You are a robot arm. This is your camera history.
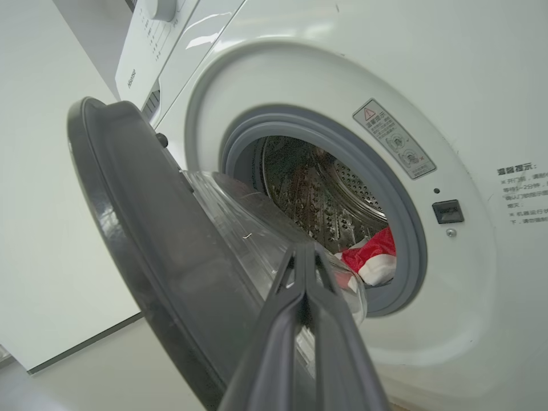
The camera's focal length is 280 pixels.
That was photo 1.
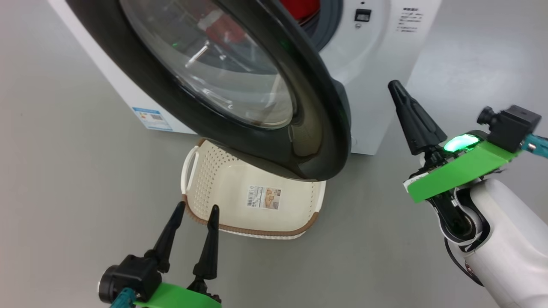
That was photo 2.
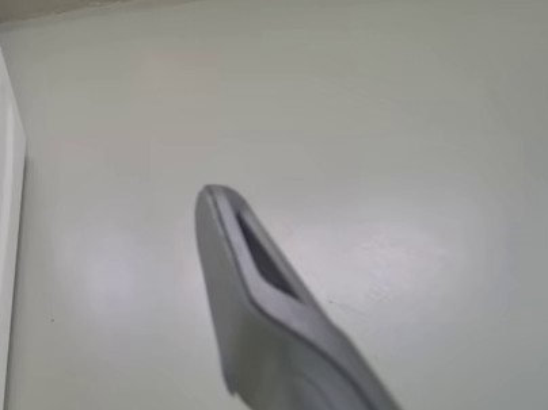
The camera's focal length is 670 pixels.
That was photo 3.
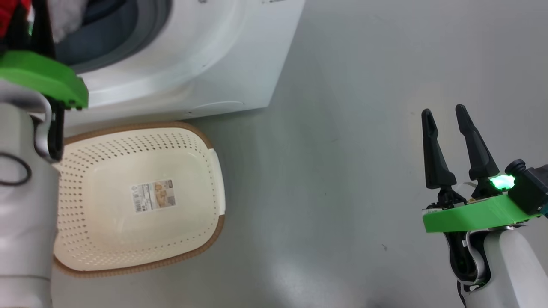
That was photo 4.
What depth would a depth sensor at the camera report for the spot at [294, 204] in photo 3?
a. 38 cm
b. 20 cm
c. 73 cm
c
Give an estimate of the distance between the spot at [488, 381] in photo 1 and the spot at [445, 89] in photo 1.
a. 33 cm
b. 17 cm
a
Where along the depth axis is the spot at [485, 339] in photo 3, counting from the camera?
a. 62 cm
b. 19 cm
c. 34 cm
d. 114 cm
a
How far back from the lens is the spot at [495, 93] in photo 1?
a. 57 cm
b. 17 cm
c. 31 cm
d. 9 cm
b
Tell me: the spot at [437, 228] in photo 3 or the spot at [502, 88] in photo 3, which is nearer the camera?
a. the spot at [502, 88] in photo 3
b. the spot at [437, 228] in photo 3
b
